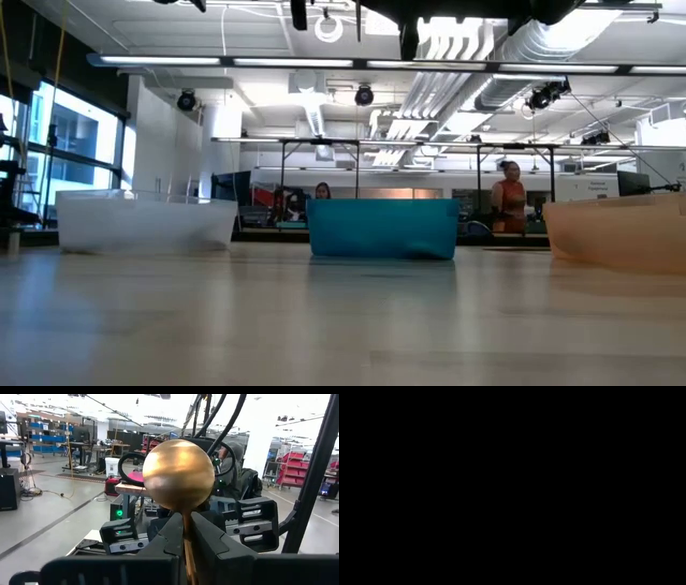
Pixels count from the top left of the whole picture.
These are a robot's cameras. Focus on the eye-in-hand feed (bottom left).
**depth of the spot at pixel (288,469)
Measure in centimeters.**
~520.1cm

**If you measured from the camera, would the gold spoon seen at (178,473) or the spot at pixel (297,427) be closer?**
the gold spoon seen at (178,473)

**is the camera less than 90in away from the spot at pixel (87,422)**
no

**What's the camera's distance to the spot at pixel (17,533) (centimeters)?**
~219.0cm

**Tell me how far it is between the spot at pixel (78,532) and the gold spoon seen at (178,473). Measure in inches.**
~106.0in

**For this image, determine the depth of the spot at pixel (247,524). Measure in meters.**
~0.182m

